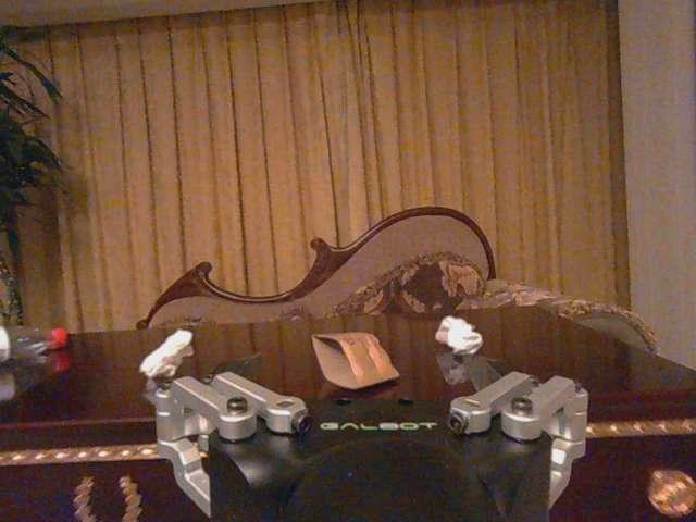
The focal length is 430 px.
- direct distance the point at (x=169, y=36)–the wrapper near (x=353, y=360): 2.73 metres
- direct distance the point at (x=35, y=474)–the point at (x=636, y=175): 2.41 metres
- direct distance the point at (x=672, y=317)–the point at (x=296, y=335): 1.88 metres
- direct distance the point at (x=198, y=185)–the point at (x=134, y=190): 0.40 metres
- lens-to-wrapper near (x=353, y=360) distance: 0.44 metres
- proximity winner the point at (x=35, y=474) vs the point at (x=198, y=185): the point at (x=35, y=474)
